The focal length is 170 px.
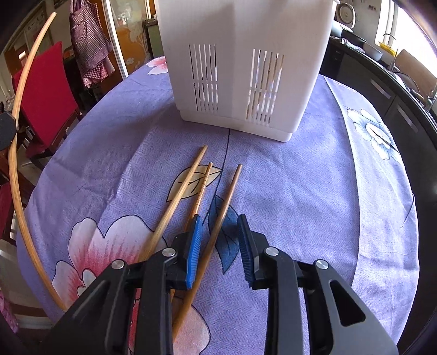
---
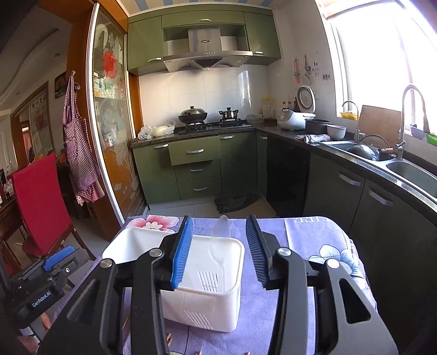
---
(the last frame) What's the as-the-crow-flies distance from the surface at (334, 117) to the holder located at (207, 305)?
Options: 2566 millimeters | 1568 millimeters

1568 millimeters

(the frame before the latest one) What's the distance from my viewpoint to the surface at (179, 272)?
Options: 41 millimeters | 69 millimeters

69 millimeters

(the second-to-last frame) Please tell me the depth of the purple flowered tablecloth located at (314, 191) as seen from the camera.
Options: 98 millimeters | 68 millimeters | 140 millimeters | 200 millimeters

140 millimeters

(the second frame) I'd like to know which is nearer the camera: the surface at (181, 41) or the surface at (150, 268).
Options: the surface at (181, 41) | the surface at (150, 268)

the surface at (150, 268)

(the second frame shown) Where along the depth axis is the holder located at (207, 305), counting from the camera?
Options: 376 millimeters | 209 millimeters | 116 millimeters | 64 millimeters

116 millimeters

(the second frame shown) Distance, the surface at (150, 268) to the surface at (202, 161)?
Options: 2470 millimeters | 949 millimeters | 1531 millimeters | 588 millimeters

1531 millimeters

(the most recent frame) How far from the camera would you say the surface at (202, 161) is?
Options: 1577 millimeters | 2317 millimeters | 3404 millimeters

1577 millimeters

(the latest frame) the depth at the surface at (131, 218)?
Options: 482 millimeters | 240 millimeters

482 millimeters

